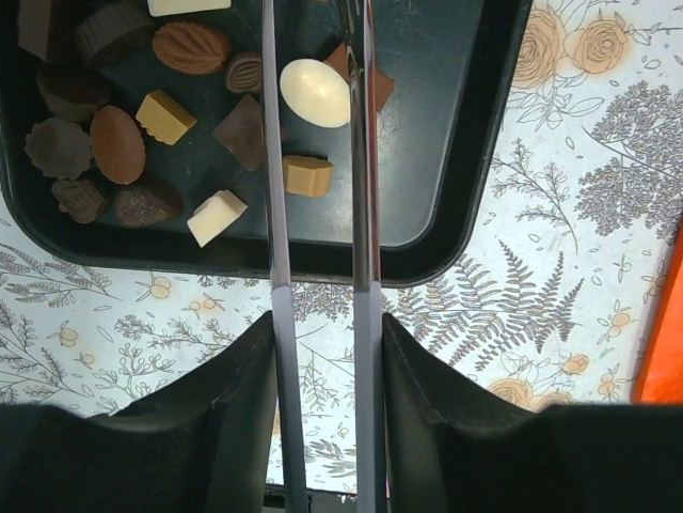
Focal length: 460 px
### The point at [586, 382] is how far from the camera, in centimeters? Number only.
34.1

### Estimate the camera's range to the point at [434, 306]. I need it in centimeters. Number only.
30.0

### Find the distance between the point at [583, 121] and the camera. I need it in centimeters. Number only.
26.0

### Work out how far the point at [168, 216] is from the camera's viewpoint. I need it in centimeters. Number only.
24.4

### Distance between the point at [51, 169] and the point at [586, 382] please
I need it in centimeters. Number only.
37.2

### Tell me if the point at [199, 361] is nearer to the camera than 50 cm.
yes

